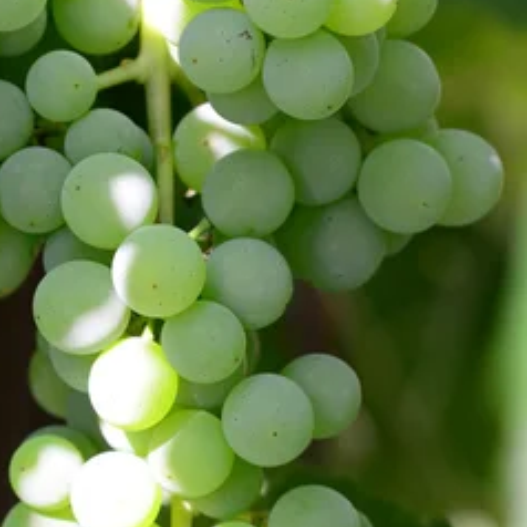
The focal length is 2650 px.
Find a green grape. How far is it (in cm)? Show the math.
Location: (333, 244)
Endpoints: (282, 235), (384, 255)
Size in the image = sqrt((384 - 282)^2 + (255 - 235)^2) = 104 px
Actual size: about 1.4 cm
Depth = focal length * actual size / size in the image = 2650 * 1.4 / 104 = 35.7 cm
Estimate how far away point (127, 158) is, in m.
0.334
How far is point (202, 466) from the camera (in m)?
0.329
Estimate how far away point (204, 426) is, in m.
0.331
